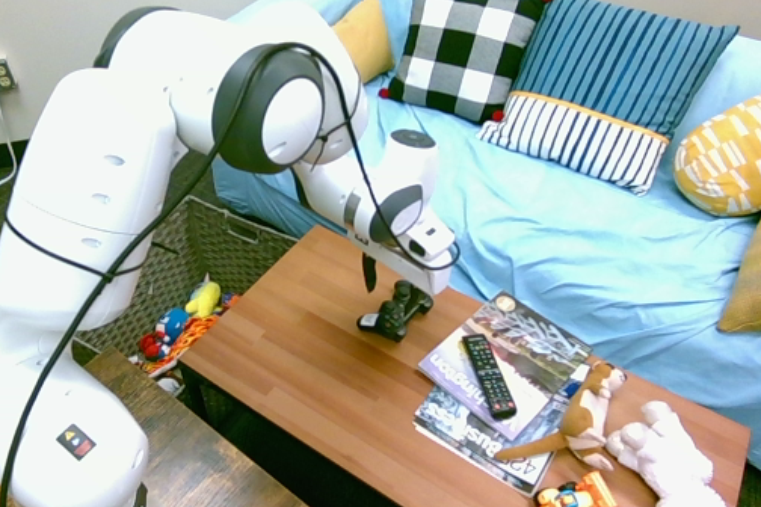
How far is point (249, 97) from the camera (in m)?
0.439
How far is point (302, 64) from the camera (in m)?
0.463
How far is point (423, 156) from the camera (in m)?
0.838
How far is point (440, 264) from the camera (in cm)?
93.0
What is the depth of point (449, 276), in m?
0.960
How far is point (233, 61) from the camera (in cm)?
45.4
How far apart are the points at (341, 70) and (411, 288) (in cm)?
51.8
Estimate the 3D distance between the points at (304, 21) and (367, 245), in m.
0.540
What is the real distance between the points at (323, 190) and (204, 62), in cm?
41.1
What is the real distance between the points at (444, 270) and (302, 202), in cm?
25.2
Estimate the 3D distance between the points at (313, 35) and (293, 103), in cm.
12.4
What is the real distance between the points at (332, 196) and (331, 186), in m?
0.015
